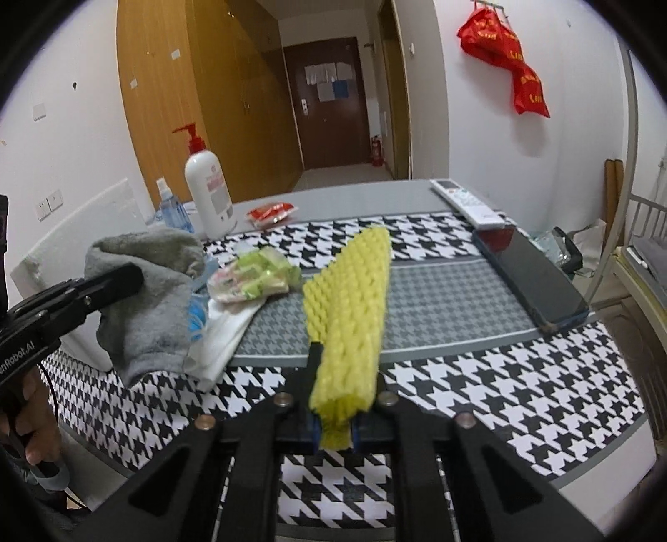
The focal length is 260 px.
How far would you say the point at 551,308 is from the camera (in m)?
0.168

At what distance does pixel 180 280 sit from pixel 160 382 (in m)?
0.119

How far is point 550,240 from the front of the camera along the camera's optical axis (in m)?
1.112

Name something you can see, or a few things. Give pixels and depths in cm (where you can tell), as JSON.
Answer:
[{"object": "tabletop", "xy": [521, 375], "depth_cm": 14.3}, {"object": "yellow foam net sleeve", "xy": [350, 309]}, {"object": "white pump bottle", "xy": [209, 188], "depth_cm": 34.1}]

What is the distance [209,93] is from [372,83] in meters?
2.676

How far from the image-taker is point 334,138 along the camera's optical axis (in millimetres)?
3317

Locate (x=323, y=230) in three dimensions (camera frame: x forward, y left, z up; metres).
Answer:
(0.353, 0.015, 0.074)

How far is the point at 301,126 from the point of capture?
10.535 ft

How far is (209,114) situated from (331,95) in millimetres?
2535

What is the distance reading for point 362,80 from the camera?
2724mm

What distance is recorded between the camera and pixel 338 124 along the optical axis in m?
3.187

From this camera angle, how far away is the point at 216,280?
230mm

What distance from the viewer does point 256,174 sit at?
6.121 feet

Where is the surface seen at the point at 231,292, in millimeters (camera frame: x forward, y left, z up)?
(226, 96, -8)

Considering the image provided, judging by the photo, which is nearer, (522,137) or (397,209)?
(397,209)

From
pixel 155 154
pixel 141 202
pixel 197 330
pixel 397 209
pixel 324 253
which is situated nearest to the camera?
pixel 197 330

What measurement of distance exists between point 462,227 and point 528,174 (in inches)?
51.32

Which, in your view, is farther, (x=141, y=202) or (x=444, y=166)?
(x=141, y=202)
